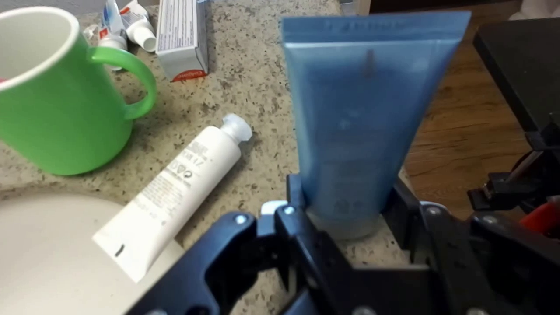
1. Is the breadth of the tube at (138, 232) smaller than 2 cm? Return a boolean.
False
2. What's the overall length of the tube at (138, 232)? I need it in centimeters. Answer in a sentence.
The estimated length of the tube at (138, 232) is 11.2 cm.
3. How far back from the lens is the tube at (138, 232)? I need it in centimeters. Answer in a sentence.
Looking through the camera, the tube at (138, 232) is about 18.0 cm away.
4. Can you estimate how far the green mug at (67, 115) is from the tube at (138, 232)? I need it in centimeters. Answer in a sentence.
The tube at (138, 232) and the green mug at (67, 115) are 8.0 cm apart.
